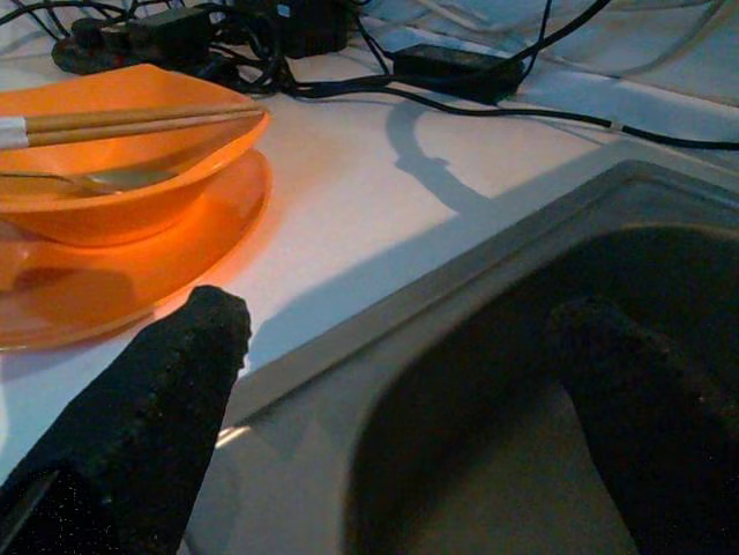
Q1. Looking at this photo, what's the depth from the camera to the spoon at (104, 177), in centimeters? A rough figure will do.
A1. ~30 centimeters

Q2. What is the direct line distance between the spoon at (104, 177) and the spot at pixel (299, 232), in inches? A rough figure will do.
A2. ~5 inches

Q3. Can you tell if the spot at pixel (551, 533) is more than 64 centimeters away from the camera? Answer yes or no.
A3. No

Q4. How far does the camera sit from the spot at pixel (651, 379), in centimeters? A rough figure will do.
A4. ~7 centimeters

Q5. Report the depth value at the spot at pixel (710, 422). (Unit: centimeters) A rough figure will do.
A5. ~6 centimeters

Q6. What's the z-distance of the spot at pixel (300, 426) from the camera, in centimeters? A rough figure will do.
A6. ~19 centimeters

